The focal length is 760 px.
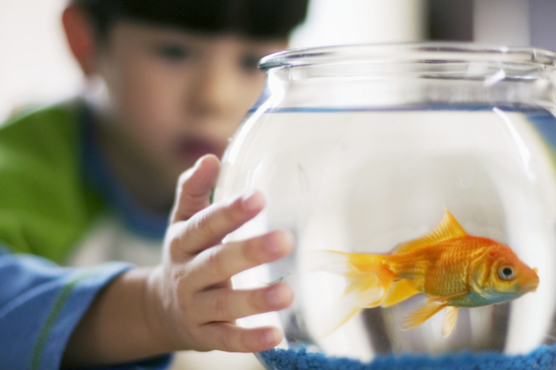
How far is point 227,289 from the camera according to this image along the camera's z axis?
1.67ft

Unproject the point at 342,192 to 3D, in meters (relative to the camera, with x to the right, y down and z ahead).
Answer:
(0.04, 0.00, 0.47)

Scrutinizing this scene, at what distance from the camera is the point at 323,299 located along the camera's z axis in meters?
0.46

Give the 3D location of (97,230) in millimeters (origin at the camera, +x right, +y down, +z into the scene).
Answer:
(-296, 74, 1244)

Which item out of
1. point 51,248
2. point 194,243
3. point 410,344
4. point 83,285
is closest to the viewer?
point 410,344

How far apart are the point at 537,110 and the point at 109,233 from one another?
89 centimetres

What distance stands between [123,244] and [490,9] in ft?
10.2

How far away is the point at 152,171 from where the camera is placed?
1.36 m

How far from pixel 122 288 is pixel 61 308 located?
2.4 inches

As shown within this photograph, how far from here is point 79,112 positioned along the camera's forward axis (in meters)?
1.33

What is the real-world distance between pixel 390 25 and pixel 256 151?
3.48 meters

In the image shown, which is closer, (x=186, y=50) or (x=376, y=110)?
(x=376, y=110)

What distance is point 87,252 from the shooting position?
1.20m

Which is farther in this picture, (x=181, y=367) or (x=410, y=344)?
(x=181, y=367)

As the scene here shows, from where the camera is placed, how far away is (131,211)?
51.7 inches

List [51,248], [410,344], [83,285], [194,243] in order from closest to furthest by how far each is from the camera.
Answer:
[410,344] → [194,243] → [83,285] → [51,248]

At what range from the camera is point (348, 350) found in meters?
0.45

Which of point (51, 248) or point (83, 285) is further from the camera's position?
point (51, 248)

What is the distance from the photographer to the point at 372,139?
0.48 m

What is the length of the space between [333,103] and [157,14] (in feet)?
2.36

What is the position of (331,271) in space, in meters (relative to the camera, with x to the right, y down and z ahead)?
(0.03, 0.05, 0.45)

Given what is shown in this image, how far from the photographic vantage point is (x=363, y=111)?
49cm

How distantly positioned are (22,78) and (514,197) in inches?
98.4
